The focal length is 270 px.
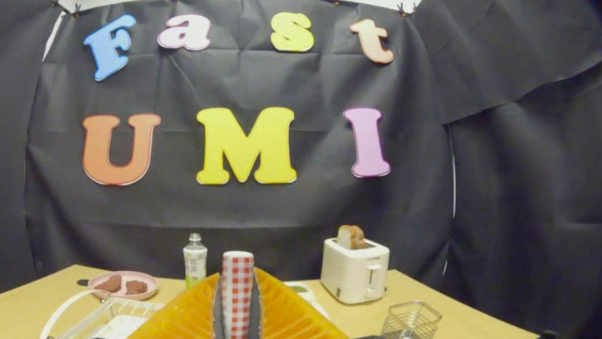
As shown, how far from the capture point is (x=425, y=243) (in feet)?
3.374

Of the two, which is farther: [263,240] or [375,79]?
[375,79]

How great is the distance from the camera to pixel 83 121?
2.532 feet

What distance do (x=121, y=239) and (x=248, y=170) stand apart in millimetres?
530

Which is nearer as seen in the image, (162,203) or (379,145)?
(162,203)

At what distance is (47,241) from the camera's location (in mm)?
651

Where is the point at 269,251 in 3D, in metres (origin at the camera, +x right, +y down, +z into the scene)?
(-0.098, 0.320, 0.898)

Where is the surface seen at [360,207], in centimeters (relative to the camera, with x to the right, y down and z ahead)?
(22.8, 16.2, 100.8)

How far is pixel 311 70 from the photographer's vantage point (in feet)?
3.462

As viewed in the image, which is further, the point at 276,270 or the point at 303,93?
the point at 303,93

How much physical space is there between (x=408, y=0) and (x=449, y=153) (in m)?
1.123

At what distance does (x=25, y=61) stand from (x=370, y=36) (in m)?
1.542

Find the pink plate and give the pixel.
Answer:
(125, 285)

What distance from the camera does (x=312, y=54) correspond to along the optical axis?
1062 mm

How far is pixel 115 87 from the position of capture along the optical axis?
82.2cm

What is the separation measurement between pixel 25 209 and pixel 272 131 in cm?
103.0

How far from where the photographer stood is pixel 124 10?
33.81 inches

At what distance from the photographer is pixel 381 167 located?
3.429 feet

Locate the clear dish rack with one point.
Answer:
(95, 325)
